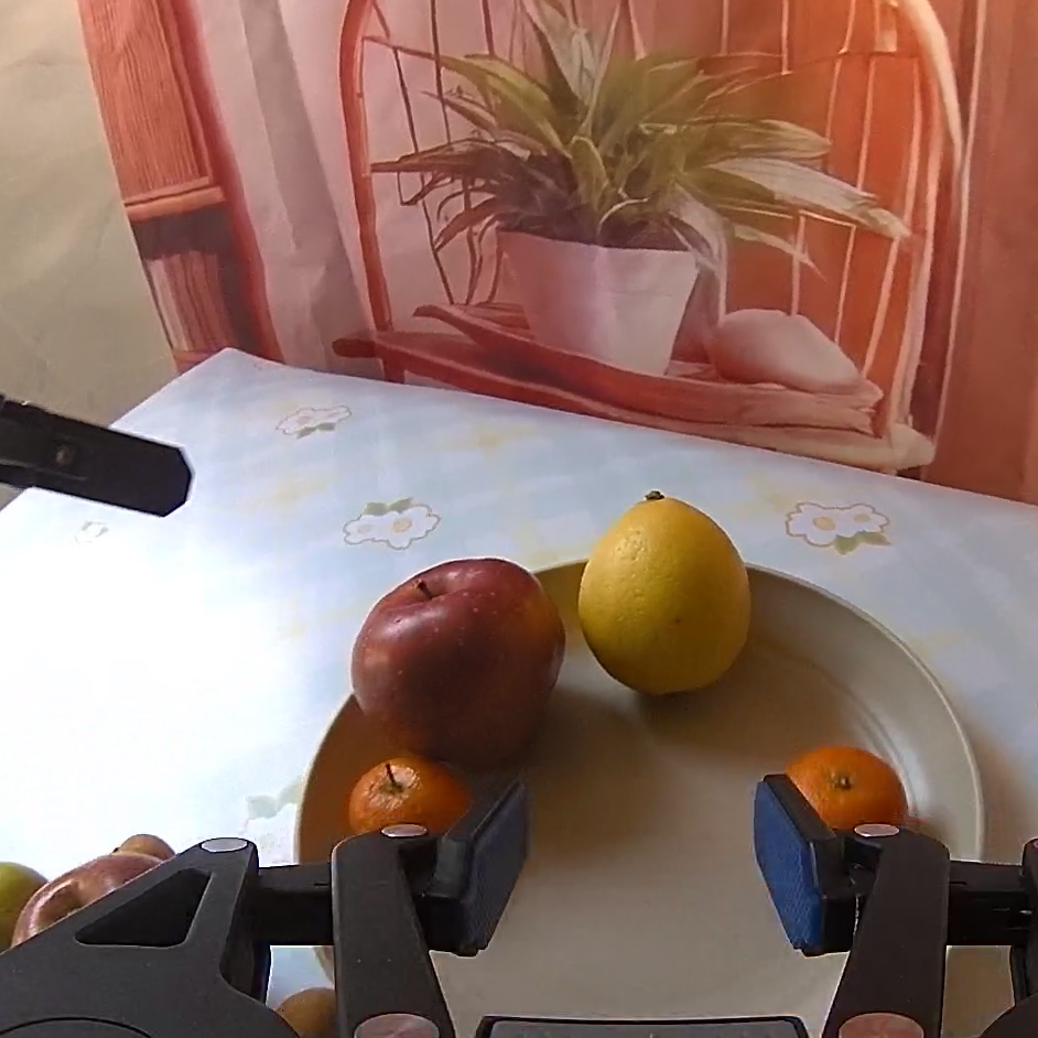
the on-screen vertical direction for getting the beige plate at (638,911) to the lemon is up
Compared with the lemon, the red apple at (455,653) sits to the left in the photo.
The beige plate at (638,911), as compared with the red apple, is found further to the right in the image.
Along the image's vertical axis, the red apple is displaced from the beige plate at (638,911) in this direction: up.
